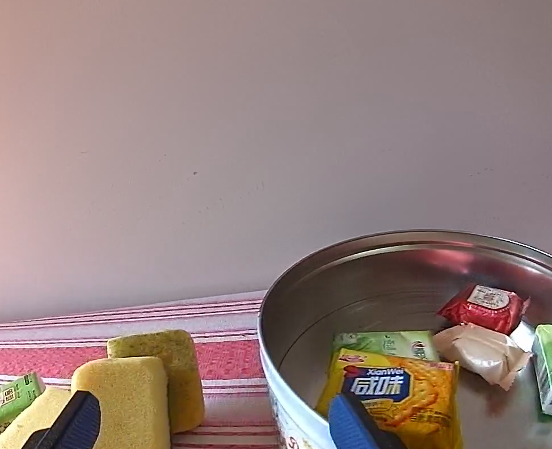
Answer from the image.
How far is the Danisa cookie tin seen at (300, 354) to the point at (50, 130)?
34.9cm
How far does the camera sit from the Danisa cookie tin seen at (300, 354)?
25.0cm
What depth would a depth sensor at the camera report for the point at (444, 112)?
33.5cm
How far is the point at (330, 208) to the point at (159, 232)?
18.3cm
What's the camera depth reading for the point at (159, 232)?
36.4cm
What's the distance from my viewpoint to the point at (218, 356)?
27.1cm
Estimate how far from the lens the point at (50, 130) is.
32.7cm
